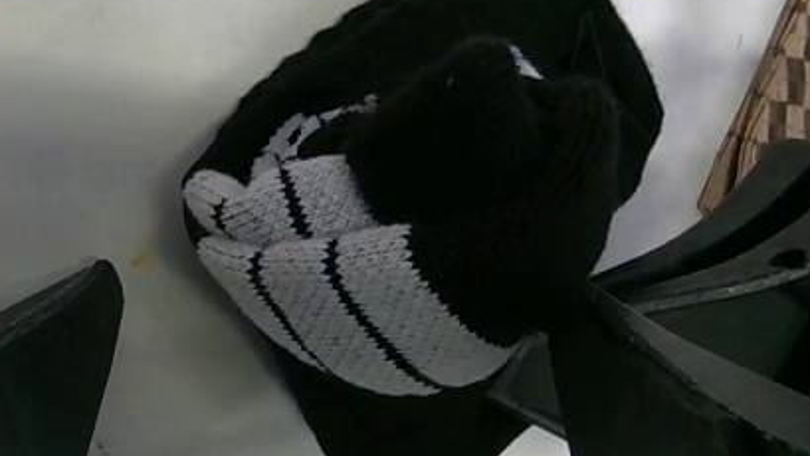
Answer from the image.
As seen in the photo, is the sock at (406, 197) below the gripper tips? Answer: No
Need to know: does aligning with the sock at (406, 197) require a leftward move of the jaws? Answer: No
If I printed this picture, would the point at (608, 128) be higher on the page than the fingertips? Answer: Yes
